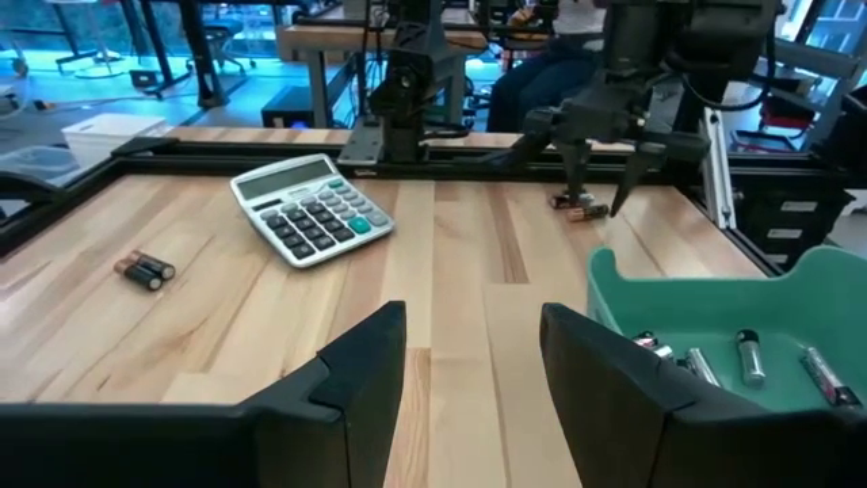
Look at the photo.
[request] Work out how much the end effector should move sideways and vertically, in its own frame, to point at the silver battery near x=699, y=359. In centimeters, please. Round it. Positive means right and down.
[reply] [17, 12]
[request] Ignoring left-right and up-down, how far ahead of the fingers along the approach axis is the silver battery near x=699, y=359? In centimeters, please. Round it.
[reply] 16
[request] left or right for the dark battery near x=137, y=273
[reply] left
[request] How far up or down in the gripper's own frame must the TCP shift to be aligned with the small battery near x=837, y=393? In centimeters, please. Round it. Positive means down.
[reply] 13
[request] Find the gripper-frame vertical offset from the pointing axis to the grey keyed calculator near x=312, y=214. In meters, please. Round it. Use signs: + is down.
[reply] 0.07
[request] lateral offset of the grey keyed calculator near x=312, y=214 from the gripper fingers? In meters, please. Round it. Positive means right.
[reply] -0.14
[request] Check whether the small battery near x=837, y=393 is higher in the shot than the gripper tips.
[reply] no
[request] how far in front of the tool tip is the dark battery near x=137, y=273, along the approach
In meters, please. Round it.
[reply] 0.25
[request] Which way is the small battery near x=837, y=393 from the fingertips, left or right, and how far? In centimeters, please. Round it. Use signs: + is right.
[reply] 25
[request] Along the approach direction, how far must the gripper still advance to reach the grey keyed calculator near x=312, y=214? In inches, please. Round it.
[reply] 14
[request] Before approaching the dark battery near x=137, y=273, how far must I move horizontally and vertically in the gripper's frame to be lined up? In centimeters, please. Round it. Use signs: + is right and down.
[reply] [-27, 9]
